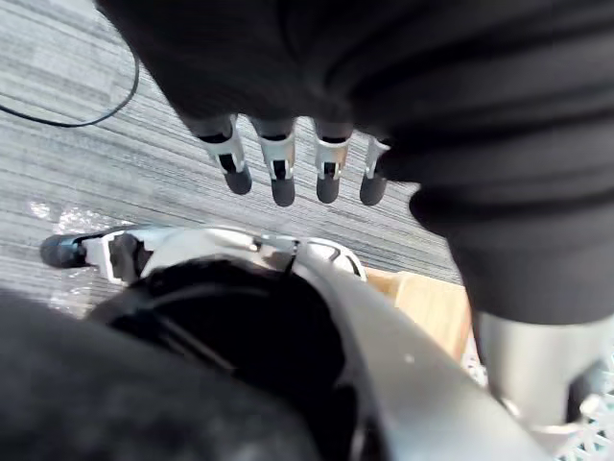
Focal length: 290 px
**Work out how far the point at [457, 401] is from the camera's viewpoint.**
Roughly 64 mm.

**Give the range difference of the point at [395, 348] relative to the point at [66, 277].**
Roughly -449 mm.

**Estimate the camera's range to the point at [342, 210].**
Roughly 726 mm.

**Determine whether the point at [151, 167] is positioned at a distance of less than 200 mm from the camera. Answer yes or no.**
No.

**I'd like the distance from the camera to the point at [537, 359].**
Roughly 73 mm.

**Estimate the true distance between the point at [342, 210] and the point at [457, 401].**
Roughly 671 mm.

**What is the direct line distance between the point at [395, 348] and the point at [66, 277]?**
Roughly 654 mm.

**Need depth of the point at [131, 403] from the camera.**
Roughly 53 mm.

